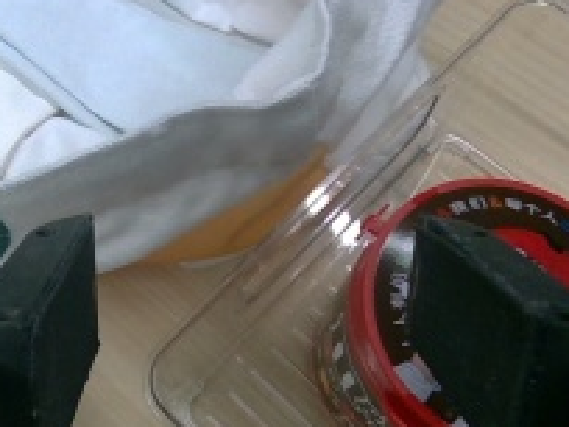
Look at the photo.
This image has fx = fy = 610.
Question: How far off is pixel (40, 40) from whoever took this picture?
Answer: about 231 mm

Question: How far off is pixel (481, 255) from whoever took this picture?
Answer: about 88 mm

Question: How far off is pixel (23, 339) from whoever took this picture?
Answer: about 65 mm

